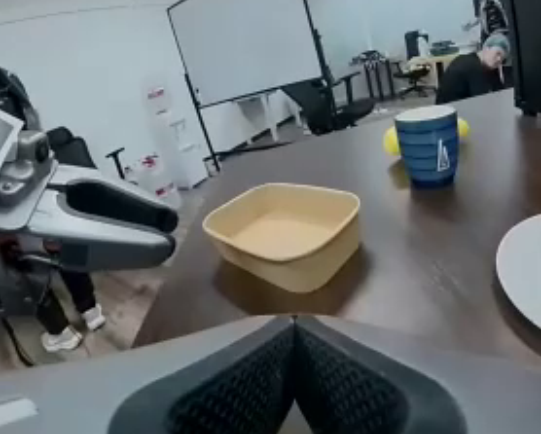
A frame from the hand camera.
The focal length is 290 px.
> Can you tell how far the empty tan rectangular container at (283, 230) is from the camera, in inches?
~14in.
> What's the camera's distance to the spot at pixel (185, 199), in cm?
~305cm.
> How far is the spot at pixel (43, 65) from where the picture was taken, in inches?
~82in.
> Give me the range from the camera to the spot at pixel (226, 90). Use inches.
~87in.
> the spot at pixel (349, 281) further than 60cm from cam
No.
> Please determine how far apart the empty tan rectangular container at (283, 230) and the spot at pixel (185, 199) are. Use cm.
~284cm.
